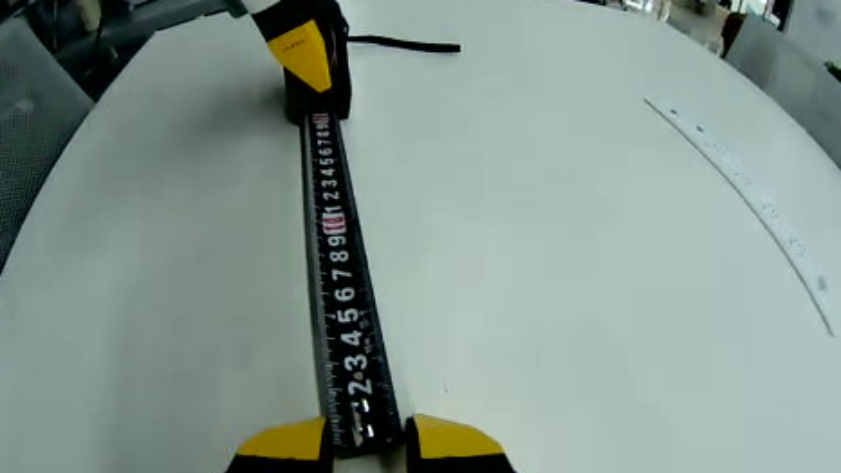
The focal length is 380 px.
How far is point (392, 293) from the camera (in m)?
0.167
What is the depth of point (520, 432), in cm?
12.3
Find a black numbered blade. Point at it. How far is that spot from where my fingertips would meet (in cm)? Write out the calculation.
Where the fingertips would meet: pixel (385, 414), depth: about 12.5 cm
Black numbered blade: pixel (354, 378), depth: about 12.3 cm
Forward = object depth - fingertip depth = 12.3 - 12.5 = -0.2 cm
Right of the fingertips: about -1.1 cm
Down from the fingertips: about -1.5 cm
Straight-line distance = sqrt(forward^2 + right^2 + down^2) = sqrt((-0.2)^2 + (-1.1)^2 + (-1.5)^2) = 1.9 cm
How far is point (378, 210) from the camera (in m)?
0.202
